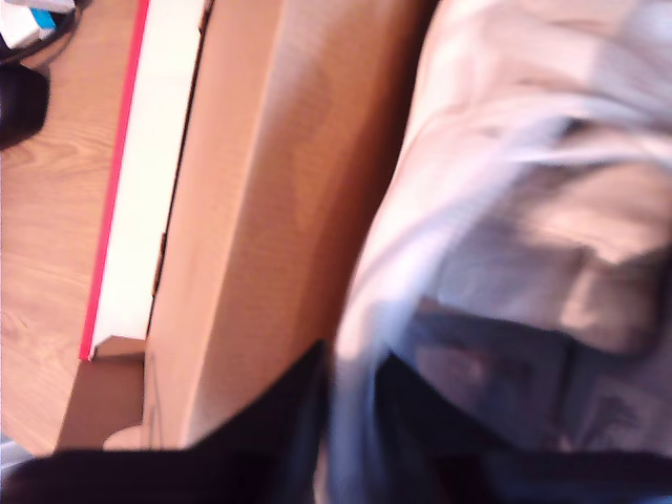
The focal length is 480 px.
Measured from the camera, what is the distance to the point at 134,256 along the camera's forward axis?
373 mm

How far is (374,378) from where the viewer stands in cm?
11.2

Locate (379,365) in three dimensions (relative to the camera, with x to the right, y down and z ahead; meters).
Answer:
(0.009, 0.027, 0.113)

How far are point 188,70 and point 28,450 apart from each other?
0.393 metres

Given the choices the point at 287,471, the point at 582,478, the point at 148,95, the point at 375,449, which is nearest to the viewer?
the point at 582,478

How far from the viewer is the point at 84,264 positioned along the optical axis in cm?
41.6

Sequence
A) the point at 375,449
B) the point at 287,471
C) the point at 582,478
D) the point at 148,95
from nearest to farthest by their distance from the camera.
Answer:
the point at 582,478 → the point at 287,471 → the point at 375,449 → the point at 148,95

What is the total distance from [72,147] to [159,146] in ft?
0.472

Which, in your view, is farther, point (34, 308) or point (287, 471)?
point (34, 308)

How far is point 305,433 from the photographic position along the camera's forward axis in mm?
95

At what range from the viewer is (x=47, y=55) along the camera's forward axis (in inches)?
18.38

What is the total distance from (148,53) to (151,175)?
84 mm

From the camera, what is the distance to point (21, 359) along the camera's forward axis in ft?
1.560

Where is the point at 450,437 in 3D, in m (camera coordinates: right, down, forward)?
(0.019, 0.032, 0.082)

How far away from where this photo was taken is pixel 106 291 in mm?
394

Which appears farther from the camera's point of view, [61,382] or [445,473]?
[61,382]

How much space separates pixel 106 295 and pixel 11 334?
182mm

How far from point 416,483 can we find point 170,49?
0.325 m

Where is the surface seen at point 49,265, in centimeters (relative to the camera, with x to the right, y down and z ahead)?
(-27.3, 1.2, 45.0)

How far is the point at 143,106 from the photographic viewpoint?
1.089ft

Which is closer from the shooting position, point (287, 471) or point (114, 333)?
point (287, 471)

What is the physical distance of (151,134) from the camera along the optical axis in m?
0.341

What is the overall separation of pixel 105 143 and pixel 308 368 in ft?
1.216
